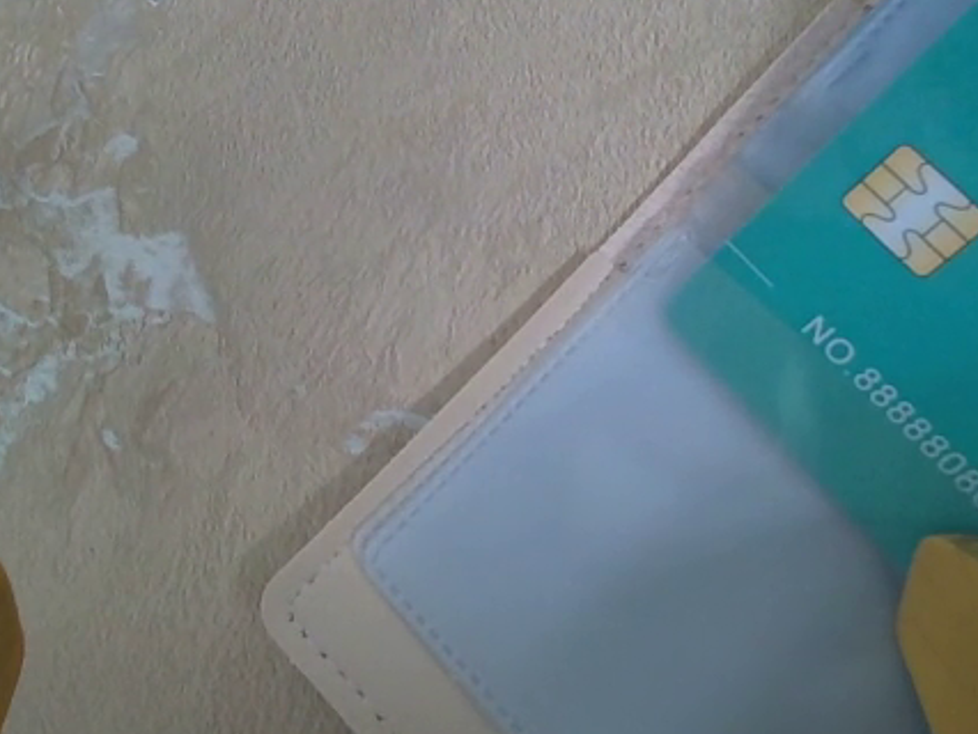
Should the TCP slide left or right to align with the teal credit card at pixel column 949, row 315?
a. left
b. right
b
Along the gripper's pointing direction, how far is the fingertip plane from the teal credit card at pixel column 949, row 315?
9 millimeters.
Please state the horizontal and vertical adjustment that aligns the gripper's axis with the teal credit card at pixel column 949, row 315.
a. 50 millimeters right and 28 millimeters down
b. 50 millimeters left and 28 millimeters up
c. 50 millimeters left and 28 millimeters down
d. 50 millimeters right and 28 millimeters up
d
